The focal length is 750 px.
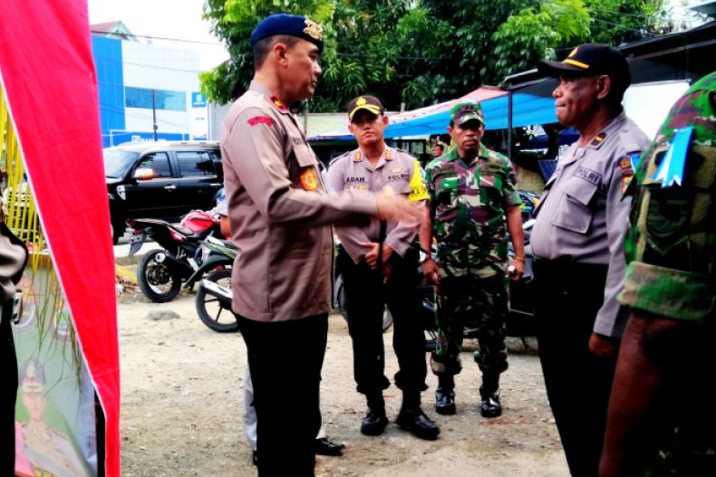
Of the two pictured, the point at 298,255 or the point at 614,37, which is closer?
the point at 298,255

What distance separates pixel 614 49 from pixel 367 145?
1875 millimetres

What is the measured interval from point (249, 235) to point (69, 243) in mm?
730

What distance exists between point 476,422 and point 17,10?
3.41 m

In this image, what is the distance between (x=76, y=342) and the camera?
292cm

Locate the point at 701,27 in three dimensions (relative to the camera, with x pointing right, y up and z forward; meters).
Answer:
(3.26, 2.01, 7.33)

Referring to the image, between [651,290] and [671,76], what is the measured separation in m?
9.27

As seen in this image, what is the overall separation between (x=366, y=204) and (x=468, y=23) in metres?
15.4

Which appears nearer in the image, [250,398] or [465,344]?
[250,398]

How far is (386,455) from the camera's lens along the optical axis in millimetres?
4050

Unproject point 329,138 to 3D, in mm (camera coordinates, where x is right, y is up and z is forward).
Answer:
(-682, 2355, 17703)

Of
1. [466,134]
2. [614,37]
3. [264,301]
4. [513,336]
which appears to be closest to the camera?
[264,301]

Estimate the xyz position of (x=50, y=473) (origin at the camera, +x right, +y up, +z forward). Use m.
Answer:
(-1.32, -1.01, 3.16)

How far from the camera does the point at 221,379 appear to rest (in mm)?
5486

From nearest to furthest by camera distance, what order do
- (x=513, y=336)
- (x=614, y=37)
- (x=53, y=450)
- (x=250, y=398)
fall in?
(x=53, y=450)
(x=250, y=398)
(x=513, y=336)
(x=614, y=37)

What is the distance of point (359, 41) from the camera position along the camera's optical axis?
1771 cm

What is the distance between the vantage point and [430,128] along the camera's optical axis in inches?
578

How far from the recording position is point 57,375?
3046 millimetres

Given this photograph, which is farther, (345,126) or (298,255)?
(345,126)

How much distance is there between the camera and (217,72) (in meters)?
16.0

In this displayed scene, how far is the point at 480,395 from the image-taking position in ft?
16.1

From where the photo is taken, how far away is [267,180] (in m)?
2.36

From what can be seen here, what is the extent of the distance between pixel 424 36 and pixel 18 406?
15.2 m
